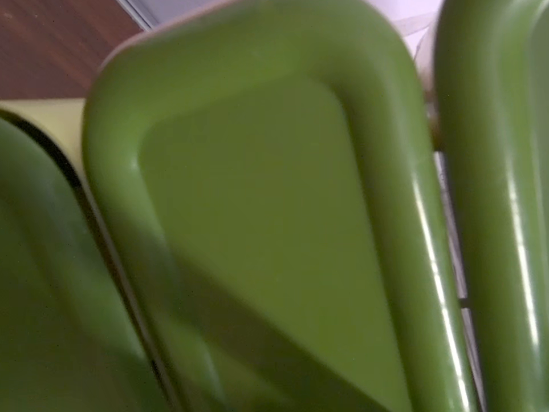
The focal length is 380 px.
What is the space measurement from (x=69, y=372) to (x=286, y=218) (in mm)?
66

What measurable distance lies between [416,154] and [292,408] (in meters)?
0.059

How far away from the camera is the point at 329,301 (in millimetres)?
78

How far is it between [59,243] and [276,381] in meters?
0.055

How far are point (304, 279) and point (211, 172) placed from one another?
0.027m

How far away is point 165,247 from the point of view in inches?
3.30

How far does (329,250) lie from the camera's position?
0.246 ft

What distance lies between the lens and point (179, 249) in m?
0.084

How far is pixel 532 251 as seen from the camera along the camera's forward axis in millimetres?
66

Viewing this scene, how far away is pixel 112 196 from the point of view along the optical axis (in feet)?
0.271

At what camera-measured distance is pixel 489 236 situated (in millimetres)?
66

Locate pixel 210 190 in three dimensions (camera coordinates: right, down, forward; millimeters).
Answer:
(-12, -3, 79)

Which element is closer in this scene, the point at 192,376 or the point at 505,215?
the point at 505,215

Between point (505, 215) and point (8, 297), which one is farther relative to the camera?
point (8, 297)

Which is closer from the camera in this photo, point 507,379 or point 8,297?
point 507,379

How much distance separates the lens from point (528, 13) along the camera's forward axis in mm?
59

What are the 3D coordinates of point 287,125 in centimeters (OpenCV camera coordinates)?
(0.3, -1.4, 7.1)

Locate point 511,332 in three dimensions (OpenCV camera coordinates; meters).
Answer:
(0.046, 0.023, 0.069)

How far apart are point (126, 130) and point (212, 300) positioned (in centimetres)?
3.7

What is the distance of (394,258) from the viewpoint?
70mm

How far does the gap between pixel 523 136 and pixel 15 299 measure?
11.2 cm
